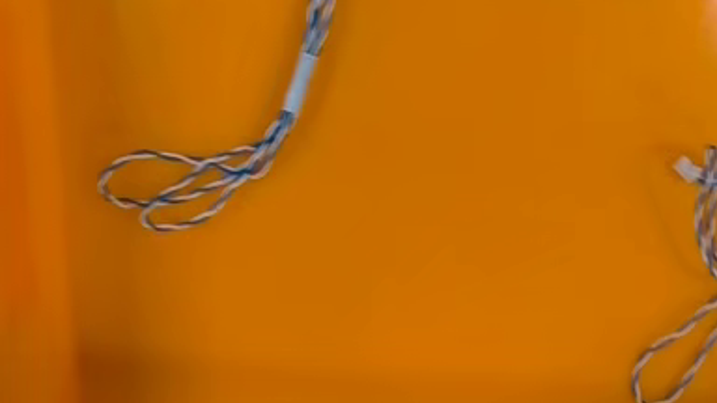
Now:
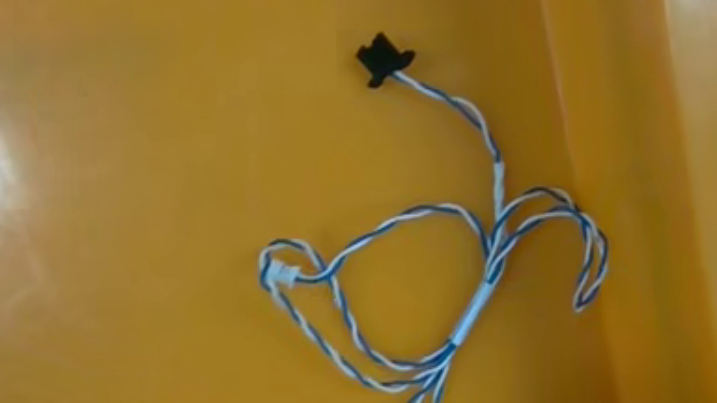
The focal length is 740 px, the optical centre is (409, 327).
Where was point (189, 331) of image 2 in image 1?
[595, 187]
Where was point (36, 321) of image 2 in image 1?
[489, 139]
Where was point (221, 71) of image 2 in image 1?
[715, 1]
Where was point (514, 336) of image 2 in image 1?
out of view
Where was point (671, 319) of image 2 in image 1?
out of view
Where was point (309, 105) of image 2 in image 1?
out of view
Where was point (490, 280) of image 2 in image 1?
out of view
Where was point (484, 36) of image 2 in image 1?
out of view
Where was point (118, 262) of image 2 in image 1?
[571, 116]
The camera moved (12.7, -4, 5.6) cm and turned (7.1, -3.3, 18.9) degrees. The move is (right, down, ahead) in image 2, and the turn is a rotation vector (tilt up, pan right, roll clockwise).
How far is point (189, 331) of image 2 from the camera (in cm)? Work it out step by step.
Same point in image 1: (595, 187)
Lens distortion: small
With the camera's turn undone = (595, 187) rotated by (-7.1, 3.3, -18.9) degrees = (595, 218)
Shift in x = 595 - 189 = 406 px
Pixels from centre = 595 - 409 = 186 px
Depth = (focal length * move right - pixels from centre * move ahead) / shift = (740 * 12.7 - 186 * 5.6) / 406 = (9398 - 1041.6) / 406 = 8356.4 / 406 = 20.6 cm
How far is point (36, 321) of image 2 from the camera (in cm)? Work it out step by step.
Same point in image 1: (489, 139)
Lens distortion: small
With the camera's turn undone = (489, 139) rotated by (-7.1, 3.3, -18.9) degrees = (480, 210)
Shift in x = 480 - 36 = 444 px
Pixels from centre = 480 - 409 = 71 px
Depth = (focal length * move right - pixels from centre * move ahead) / shift = (740 * 12.7 - 71 * 5.6) / 444 = (9398 - 397.6) / 444 = 9000.4 / 444 = 20.3 cm
